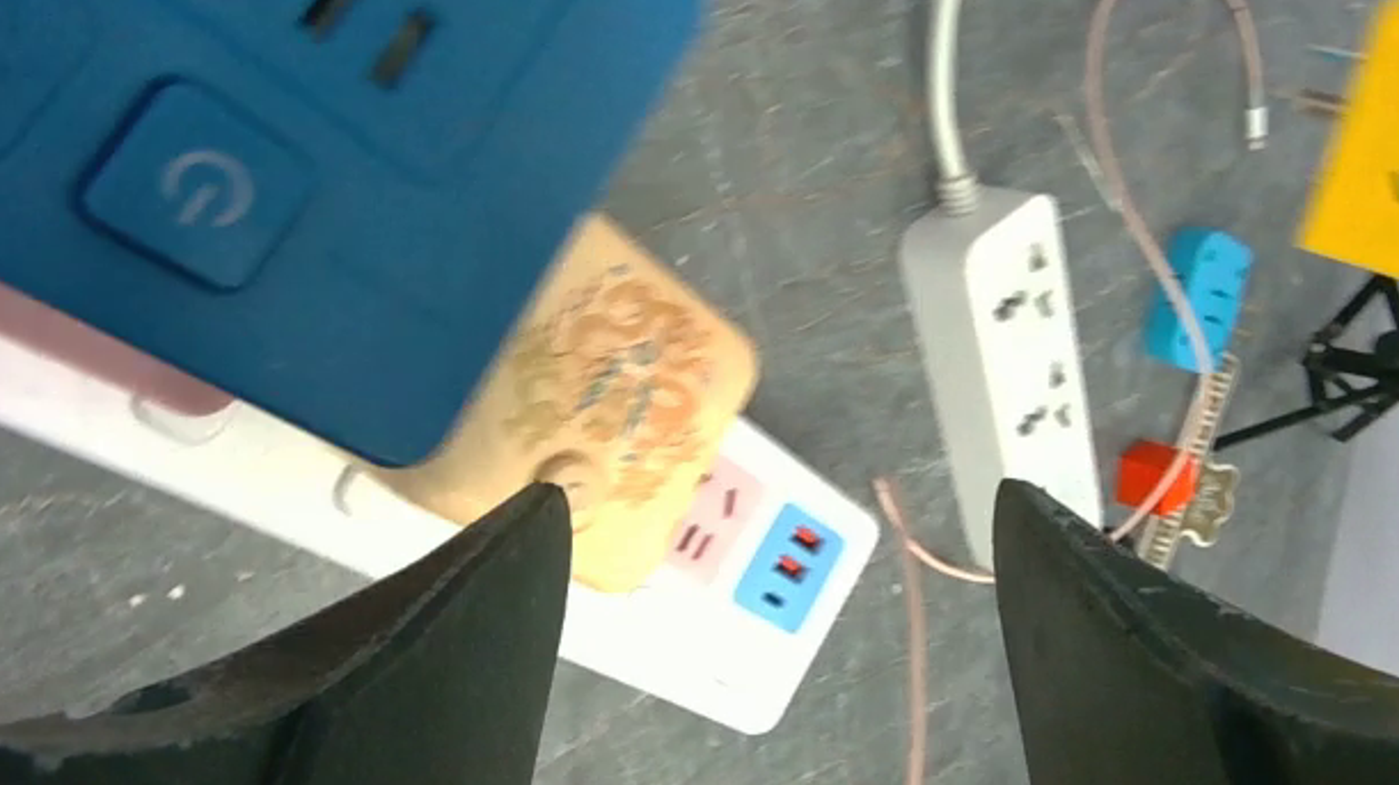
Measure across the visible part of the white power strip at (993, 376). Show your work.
Real size ≈ 5.8 cm
Edge pixels: (933, 386), (1080, 362)
Size in the image = √((1080 − 933)² + (386 − 362)²) = 149 px
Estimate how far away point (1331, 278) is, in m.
0.589
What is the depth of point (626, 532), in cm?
18.0
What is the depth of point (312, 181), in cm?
7.9
